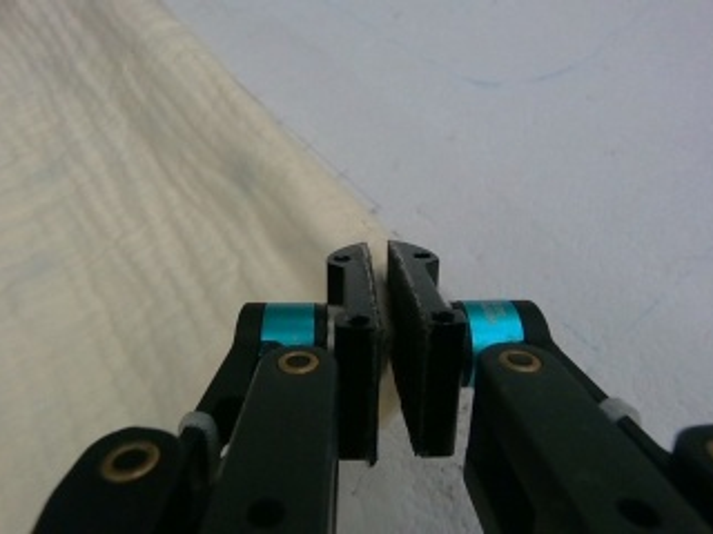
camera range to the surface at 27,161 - 200 mm
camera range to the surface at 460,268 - 145 mm
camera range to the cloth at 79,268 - 165 mm
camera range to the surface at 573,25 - 193 mm
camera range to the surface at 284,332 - 83 mm
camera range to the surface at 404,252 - 101 mm
